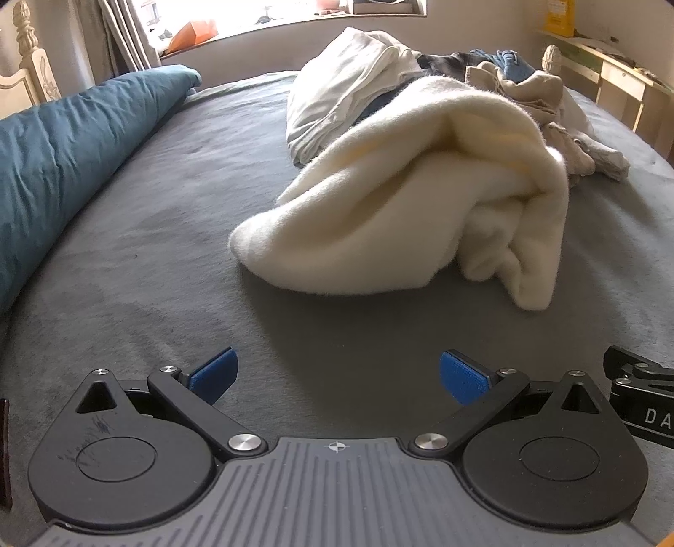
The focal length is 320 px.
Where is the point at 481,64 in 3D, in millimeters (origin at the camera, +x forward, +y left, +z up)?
(331, -201, 299)

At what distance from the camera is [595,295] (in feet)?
0.837

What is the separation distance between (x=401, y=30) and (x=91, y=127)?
1.462 meters

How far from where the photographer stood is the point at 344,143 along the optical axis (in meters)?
0.216

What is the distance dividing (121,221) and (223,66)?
51.70 inches

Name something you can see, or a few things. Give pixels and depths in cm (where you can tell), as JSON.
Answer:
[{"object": "grey bed cover", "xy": [168, 219], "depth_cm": 40.1}, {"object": "teal pillow", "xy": [63, 152]}, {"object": "crumpled cream fleece garment", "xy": [404, 210], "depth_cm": 21.3}]

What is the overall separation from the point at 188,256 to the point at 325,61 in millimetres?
397

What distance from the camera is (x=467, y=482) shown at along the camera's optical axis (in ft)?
0.162

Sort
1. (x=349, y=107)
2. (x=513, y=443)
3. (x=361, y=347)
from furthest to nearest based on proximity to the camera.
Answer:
(x=349, y=107)
(x=361, y=347)
(x=513, y=443)

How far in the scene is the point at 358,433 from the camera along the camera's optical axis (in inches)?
8.22

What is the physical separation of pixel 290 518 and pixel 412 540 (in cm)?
2.1

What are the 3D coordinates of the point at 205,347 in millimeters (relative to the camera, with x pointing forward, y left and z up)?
(269, 122, -64)

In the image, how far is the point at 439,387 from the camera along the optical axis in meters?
0.224

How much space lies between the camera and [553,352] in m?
0.227

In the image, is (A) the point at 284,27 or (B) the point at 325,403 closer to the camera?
(B) the point at 325,403

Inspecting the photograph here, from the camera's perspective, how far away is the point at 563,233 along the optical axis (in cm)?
31.5

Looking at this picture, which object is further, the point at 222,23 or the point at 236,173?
the point at 222,23

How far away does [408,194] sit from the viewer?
0.213m
